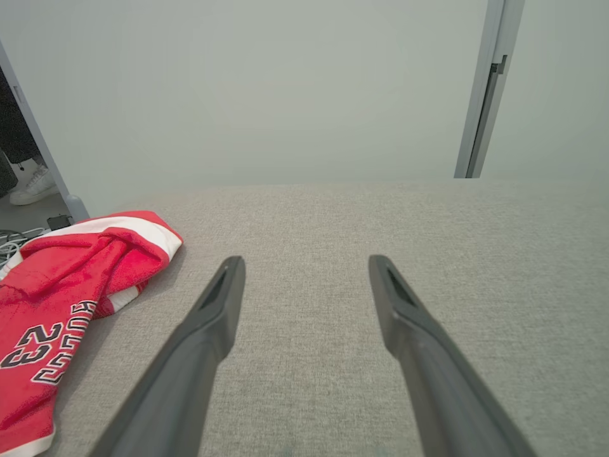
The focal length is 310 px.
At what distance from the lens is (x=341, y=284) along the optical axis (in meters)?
0.26

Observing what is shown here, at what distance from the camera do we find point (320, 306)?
23.8cm

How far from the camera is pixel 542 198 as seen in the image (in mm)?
354

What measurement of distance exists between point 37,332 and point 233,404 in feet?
0.47

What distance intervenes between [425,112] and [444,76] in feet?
0.24

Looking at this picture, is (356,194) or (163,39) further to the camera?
(163,39)

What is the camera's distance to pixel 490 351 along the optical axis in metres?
0.19

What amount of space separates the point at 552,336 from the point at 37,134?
3.137 feet

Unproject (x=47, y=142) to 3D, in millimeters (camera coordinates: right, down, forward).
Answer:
(-587, -196, 711)

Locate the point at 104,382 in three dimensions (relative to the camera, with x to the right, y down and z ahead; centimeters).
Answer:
(-12.9, 10.0, 20.5)

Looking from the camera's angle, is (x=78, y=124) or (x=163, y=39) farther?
(x=78, y=124)

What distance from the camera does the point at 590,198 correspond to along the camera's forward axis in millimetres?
351

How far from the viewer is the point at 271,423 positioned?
175 mm

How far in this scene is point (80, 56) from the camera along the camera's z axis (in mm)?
604

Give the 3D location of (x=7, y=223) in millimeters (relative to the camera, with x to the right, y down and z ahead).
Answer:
(-1256, -23, 1317)

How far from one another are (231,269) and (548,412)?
19.0cm

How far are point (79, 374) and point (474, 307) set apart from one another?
0.904ft

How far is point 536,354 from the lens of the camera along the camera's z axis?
0.19 m

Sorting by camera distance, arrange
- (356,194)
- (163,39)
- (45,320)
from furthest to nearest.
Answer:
(163,39) → (356,194) → (45,320)

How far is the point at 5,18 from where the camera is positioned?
572 millimetres

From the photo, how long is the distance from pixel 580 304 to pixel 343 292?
0.557ft

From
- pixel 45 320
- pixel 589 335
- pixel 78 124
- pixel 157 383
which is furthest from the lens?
pixel 78 124

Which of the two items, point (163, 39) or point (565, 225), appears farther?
point (163, 39)
